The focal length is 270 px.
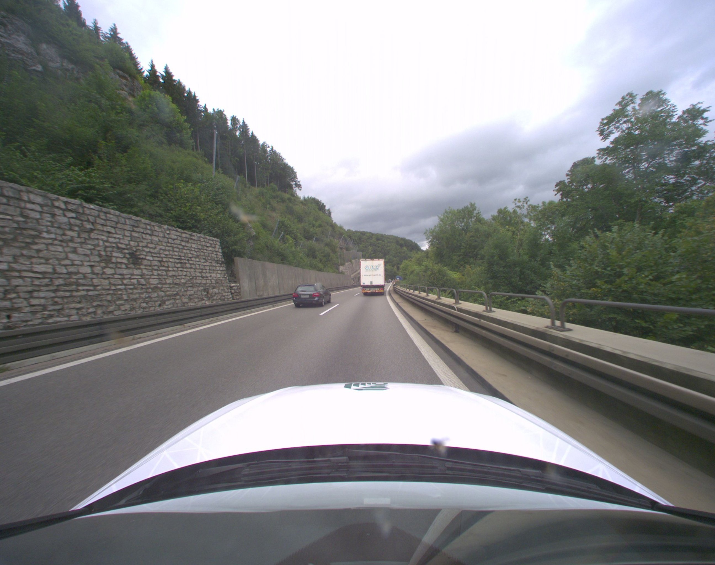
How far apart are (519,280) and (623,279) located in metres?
10.5

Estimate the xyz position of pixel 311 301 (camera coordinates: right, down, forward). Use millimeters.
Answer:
(-2929, 1157, 15237)

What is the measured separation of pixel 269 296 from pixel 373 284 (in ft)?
39.7

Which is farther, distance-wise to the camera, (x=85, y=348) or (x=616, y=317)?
(x=616, y=317)

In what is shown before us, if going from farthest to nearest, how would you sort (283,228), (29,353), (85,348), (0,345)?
(283,228), (85,348), (29,353), (0,345)

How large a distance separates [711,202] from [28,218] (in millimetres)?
22709

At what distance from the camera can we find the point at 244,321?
36.1 feet

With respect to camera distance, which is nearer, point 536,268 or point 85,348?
point 85,348

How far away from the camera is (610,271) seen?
29.7 feet

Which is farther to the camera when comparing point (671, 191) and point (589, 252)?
point (671, 191)

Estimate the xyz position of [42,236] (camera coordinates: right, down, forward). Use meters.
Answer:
(-7.81, -1.08, 6.54)

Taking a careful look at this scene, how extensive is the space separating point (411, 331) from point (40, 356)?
874 centimetres

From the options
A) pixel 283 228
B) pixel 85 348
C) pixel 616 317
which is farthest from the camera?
pixel 283 228

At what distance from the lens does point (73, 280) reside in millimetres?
6967

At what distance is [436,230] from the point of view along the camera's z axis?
70.6m

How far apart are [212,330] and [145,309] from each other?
2333 mm

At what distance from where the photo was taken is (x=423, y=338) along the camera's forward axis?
7.11 meters

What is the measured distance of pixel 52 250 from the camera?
6660 millimetres

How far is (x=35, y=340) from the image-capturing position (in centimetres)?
562

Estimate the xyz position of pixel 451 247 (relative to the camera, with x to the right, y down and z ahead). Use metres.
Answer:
(20.66, -7.69, 61.72)

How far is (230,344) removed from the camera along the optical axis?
22.1ft

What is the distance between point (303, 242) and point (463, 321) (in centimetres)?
5228

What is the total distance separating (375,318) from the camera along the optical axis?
11.4 meters
